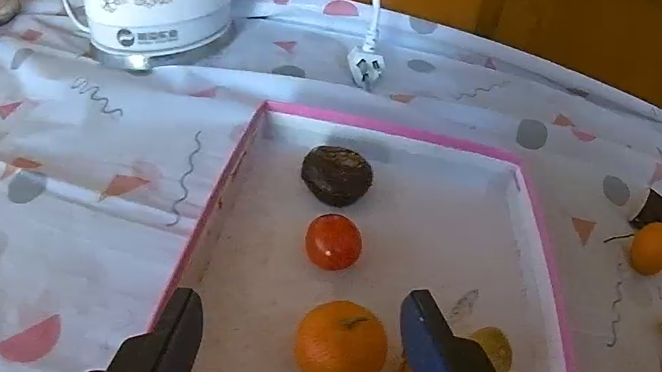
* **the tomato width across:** 1.1in.
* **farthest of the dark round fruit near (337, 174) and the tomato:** The dark round fruit.
